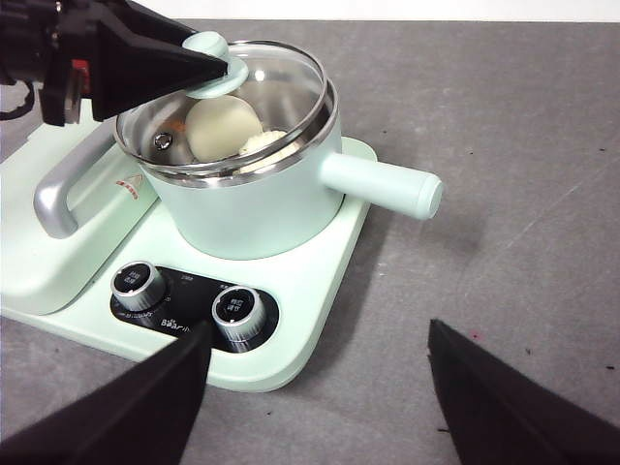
[request] Of pixel 599,147 and pixel 84,32, which is a longer way from the camera?
[reply] pixel 599,147
[request] Give the 3D distance separating pixel 349,334 and pixel 303,93.
[reply] about 7.8 inches
[request] Looking at this photo, what's the depth of pixel 83,212?
[reply] about 13.6 inches
[request] Pixel 349,334 — depth?
[reply] about 13.7 inches
[request] i need the depth for pixel 62,203
[reply] about 12.7 inches
[request] Work out which of pixel 303,93 and pixel 415,434 is closer to the camera.
[reply] pixel 415,434
